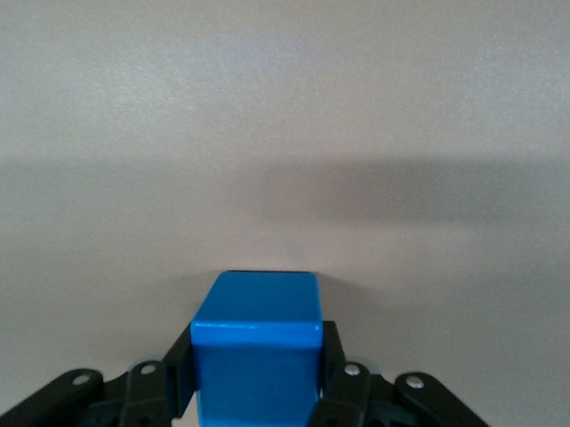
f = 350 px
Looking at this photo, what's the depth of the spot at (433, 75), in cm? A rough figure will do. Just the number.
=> 15
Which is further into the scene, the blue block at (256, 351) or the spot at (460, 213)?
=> spot at (460, 213)
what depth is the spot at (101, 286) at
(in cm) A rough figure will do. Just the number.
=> 18
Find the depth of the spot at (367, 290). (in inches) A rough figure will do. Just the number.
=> 7
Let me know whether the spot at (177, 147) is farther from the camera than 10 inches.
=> Nope.
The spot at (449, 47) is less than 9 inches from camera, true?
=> Yep.
